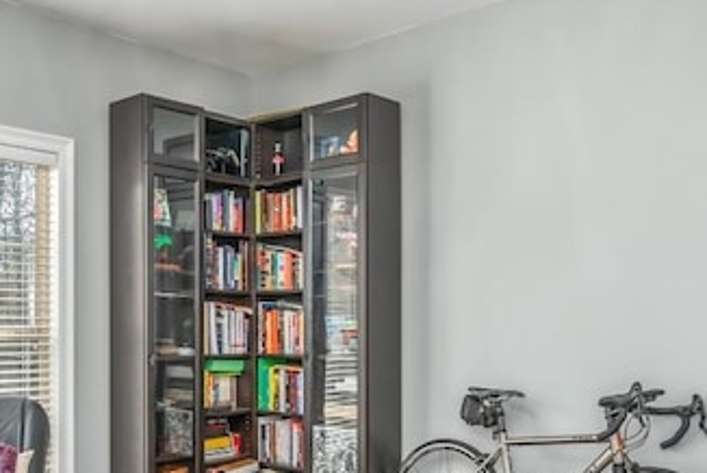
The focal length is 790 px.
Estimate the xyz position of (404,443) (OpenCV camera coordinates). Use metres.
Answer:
(0.29, 1.20, 4.54)

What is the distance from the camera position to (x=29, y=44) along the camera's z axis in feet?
13.7

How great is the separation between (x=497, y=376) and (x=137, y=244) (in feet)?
6.81

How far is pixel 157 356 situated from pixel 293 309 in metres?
0.92

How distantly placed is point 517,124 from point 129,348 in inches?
94.5

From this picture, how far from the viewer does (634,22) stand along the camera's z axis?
406cm

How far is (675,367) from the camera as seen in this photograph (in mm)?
3751

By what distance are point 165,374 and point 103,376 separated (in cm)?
37

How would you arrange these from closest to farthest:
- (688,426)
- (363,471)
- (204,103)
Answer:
(688,426)
(363,471)
(204,103)

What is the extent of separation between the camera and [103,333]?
14.4 ft

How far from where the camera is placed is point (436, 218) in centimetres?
458

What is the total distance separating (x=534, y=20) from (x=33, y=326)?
307cm

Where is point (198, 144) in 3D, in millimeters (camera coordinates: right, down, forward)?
(-915, -534, 4633)

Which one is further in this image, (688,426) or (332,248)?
(332,248)

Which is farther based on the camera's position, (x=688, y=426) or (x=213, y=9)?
(x=213, y=9)

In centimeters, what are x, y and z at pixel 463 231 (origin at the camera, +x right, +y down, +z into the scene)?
(58, -2, 448)

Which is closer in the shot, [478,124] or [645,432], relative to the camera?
[645,432]

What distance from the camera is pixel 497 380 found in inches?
168

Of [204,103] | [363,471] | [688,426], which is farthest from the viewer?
[204,103]

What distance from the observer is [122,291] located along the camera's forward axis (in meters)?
4.37

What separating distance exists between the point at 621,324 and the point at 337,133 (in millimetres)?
1830

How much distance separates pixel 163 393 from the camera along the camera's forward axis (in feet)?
14.3

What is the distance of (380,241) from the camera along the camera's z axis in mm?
4493
